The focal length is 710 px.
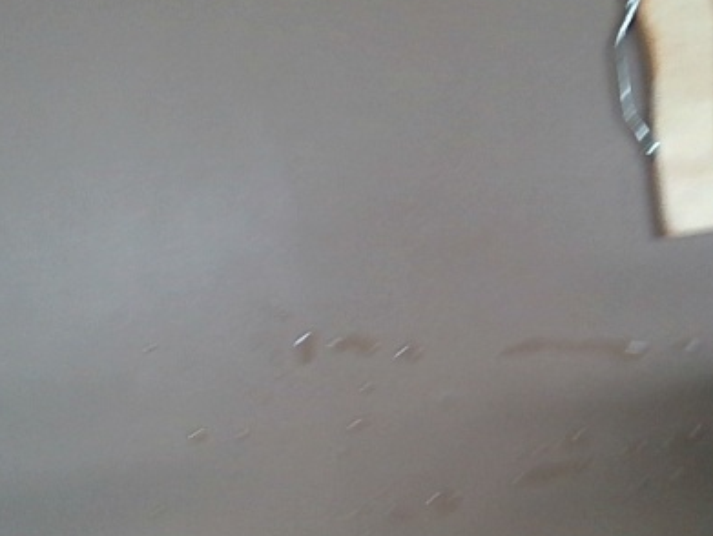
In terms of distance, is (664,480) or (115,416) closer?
(664,480)

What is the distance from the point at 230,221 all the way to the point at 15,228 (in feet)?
0.57

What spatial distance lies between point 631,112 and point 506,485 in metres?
0.30

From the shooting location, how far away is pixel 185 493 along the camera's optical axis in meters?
0.57

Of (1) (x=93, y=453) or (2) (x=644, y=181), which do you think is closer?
(2) (x=644, y=181)

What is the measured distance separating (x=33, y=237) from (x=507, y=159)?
1.233 feet

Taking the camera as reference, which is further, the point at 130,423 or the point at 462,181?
the point at 130,423

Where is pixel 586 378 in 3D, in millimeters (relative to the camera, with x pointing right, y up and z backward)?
(177, -85, -529)

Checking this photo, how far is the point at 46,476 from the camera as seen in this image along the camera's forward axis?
58.3 centimetres

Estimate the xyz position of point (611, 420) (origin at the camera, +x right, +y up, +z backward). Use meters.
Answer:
(0.197, -0.118, -0.528)

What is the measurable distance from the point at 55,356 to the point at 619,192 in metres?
0.46

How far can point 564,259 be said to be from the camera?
0.53 metres

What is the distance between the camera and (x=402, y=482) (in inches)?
21.60

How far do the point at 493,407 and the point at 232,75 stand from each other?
1.058ft

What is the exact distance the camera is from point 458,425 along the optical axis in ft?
1.78

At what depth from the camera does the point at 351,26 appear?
1.780 ft

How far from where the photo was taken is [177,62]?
559 mm

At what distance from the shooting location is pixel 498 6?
52.9 cm

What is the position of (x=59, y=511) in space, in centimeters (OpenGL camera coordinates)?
(-24.7, -20.3, -58.3)

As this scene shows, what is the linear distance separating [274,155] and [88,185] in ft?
0.49

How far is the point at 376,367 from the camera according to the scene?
54.8cm
